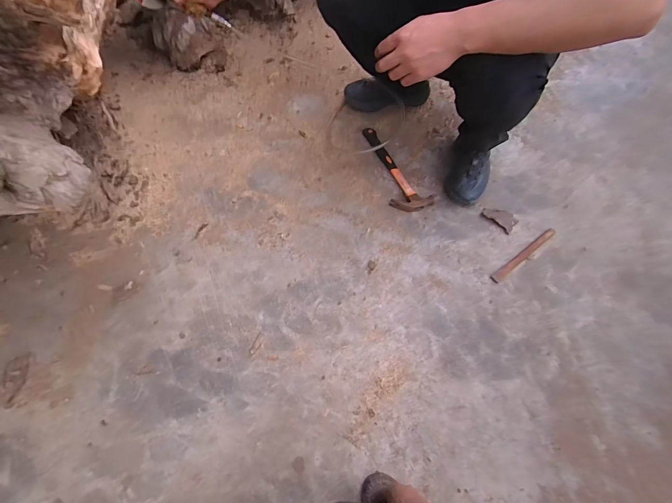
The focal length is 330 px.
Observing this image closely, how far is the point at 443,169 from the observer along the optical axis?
0.971 metres

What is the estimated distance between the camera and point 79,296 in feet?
2.589

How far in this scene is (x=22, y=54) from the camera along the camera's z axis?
0.531 m

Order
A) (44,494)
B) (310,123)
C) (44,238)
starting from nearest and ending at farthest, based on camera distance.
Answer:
(44,494)
(44,238)
(310,123)

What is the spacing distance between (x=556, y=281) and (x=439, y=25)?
693mm

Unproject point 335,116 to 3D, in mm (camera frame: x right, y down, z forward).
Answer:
(-1, -440, 1087)

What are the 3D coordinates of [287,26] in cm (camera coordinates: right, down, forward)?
(-18.7, -87.8, 130.1)

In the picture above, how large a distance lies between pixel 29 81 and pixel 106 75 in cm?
69.4

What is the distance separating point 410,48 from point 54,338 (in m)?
0.926

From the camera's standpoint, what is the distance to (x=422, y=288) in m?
0.838

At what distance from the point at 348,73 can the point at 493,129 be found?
66.2cm

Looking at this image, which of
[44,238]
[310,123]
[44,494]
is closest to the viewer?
[44,494]

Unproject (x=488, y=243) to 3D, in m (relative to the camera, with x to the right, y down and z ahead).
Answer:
(0.416, -0.021, 0.913)

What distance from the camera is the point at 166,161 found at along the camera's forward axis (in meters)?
0.975

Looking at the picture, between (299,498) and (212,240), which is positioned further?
(212,240)

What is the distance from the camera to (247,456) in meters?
0.659

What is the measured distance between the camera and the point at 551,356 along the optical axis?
78.2cm

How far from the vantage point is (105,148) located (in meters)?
0.984

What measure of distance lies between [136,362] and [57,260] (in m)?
0.353

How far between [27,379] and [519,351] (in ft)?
3.540

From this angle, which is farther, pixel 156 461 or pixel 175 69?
pixel 175 69

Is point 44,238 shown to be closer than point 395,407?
No

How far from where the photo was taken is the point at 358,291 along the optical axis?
32.59 inches
